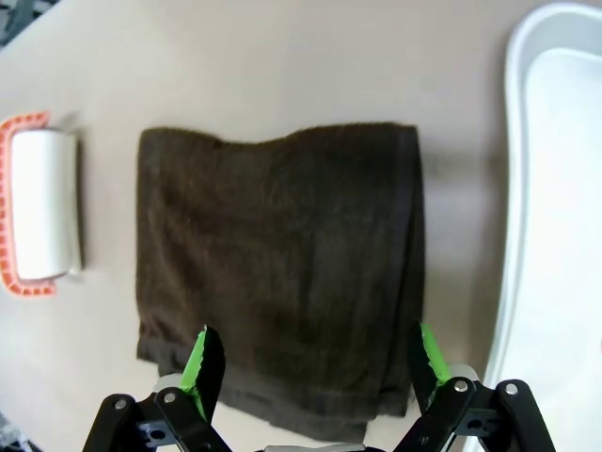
Q: what depth is the folded dark brown towel at (282, 264) at
(Unit: cm) Answer in JSON.
A: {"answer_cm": 17.8}
Q: what depth is point (118, 48) at
(Unit: cm) Answer in JSON.
A: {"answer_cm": 20.8}
Q: what depth is point (458, 201) at
(Unit: cm) Answer in JSON.
A: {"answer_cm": 15.4}
Q: what depth is point (147, 92) at
(Unit: cm) Answer in JSON.
A: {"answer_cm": 20.2}
Q: what depth is point (459, 349) at
(Unit: cm) Answer in JSON.
A: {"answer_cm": 16.0}
